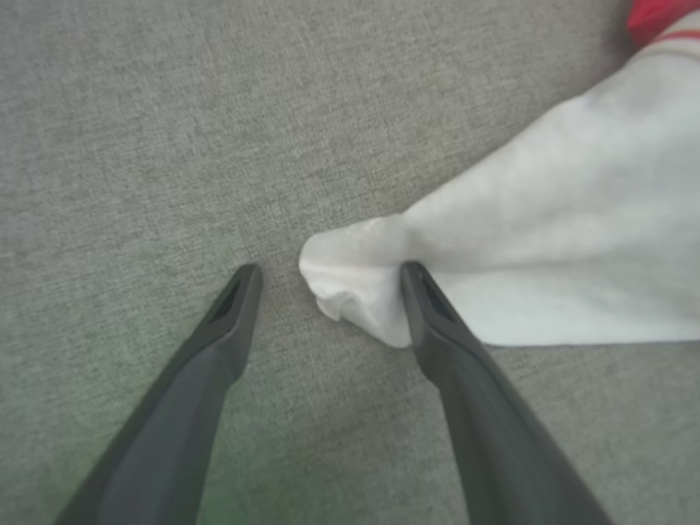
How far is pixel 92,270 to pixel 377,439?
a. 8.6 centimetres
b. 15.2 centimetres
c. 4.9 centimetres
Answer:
a. 8.6 centimetres
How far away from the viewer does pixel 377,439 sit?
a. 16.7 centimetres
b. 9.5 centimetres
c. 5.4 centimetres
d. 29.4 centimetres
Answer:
b. 9.5 centimetres
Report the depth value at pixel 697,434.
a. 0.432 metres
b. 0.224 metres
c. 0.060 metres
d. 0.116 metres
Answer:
d. 0.116 metres
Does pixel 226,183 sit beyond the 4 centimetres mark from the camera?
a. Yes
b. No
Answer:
a. Yes
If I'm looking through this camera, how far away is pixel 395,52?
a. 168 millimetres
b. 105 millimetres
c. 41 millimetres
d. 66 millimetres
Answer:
b. 105 millimetres
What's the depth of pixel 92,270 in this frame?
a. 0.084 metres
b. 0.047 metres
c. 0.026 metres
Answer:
a. 0.084 metres
